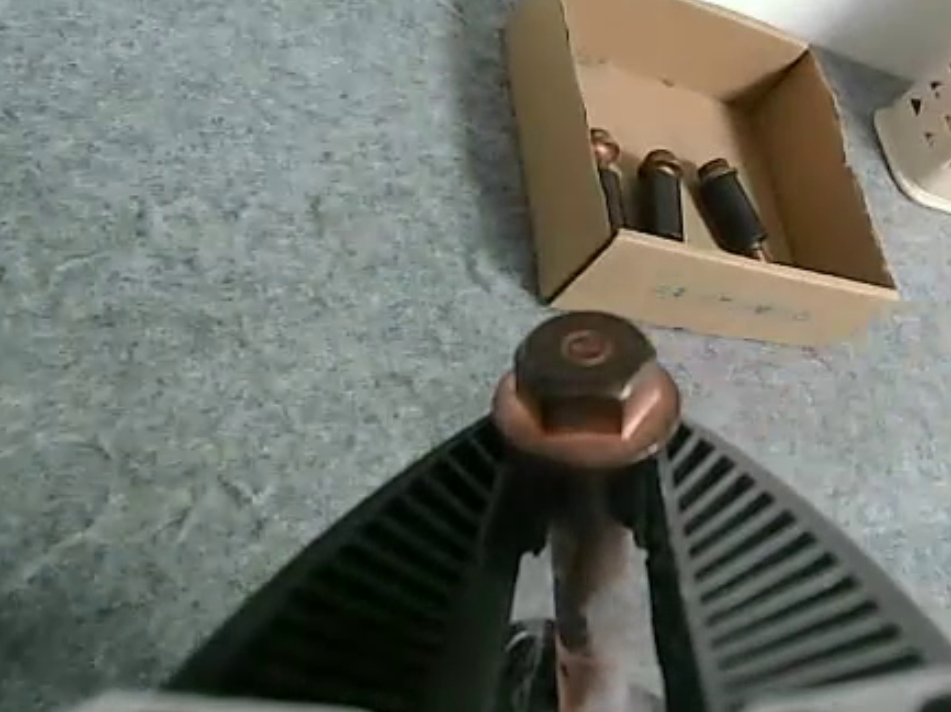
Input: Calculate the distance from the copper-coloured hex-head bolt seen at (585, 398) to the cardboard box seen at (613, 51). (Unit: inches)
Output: ~15.0 in.
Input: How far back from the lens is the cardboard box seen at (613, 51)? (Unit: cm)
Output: ~47.8 cm.
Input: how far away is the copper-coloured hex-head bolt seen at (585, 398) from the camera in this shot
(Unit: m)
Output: ~0.115 m.
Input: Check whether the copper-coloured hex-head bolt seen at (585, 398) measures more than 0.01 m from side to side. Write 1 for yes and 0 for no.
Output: 1
